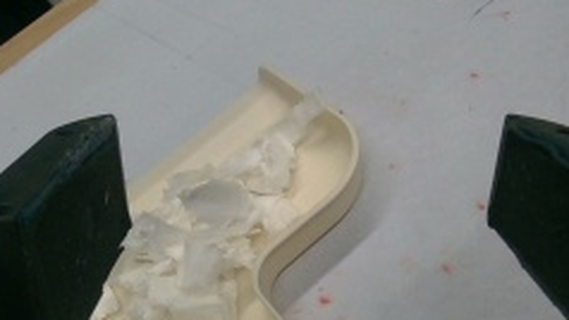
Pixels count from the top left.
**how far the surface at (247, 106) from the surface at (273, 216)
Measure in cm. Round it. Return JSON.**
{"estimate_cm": 8}

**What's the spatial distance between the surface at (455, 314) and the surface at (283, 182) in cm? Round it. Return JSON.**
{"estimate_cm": 9}

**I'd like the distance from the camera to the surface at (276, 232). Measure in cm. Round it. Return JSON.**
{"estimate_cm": 22}

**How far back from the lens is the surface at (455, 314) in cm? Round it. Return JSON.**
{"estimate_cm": 17}

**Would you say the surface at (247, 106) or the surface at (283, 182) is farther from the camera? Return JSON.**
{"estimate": "surface at (247, 106)"}

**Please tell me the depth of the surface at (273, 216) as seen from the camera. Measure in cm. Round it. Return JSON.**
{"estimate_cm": 22}

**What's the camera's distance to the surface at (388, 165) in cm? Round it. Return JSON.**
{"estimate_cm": 22}

